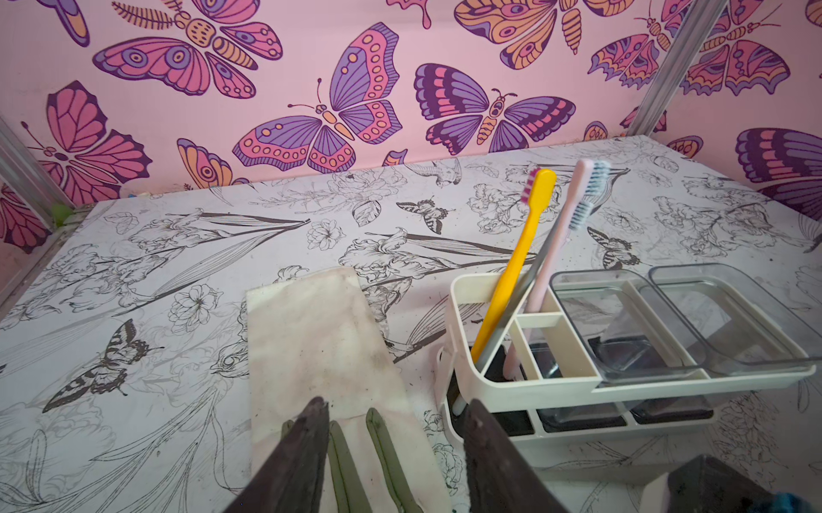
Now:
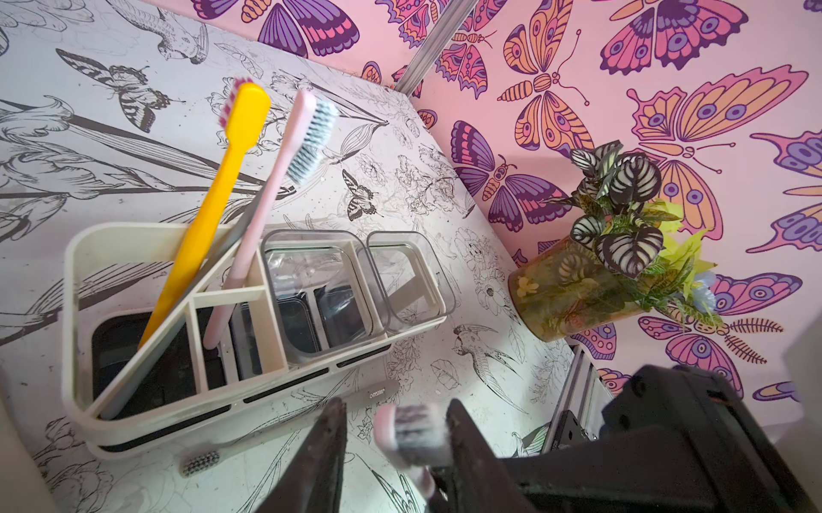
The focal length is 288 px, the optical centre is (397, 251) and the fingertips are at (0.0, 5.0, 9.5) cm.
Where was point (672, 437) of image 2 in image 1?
out of view
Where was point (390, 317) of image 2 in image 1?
[710, 358]
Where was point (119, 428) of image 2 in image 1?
[496, 387]
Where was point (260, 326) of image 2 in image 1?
[560, 347]
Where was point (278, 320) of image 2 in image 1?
[580, 338]
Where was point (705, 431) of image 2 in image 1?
out of view
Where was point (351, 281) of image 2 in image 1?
[636, 327]
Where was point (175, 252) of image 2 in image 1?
[491, 294]
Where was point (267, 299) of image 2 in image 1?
[566, 322]
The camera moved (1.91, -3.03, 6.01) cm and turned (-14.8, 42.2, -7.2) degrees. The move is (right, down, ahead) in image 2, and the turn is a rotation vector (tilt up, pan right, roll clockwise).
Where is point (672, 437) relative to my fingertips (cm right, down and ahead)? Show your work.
Same point in image 1: out of view, so can't triangulate
Estimated depth ≈ 9.0 cm
Right of the camera ≈ 8.6 cm
Down from the camera ≈ 5.5 cm
From the fingertips = (right, down, depth) - fingertips = (8.6, 5.5, 9.0) - (0.0, 5.0, 9.5) = (8.6, 0.5, -0.5) cm
Between the fingers? no
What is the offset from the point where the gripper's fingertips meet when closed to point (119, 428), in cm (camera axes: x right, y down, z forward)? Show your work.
Same point in image 1: (496, 387)
Lens distortion: small
Corrected for the turn = (496, 387) rotated by (14.8, -42.2, 7.2) degrees = (260, 303)
Shift in x = 260 - 119 = 141 px
Pixels from centre = 260 - 397 = -137 px
Depth = (focal length × move right - pixels from centre × move ahead) / shift = (288 × 1.91 - (-137) × 6.01) / 141 = (550.08 - (-823.37)) / 141 = 1373.45 / 141 = 9.7 cm
Right of the camera ≈ -9.4 cm
Down from the camera ≈ 5.6 cm
From the fingertips = (right, down, depth) - fingertips = (-9.4, 5.6, 9.7) - (0.0, 5.0, 9.5) = (-9.4, 0.6, 0.2) cm
Between the fingers? no
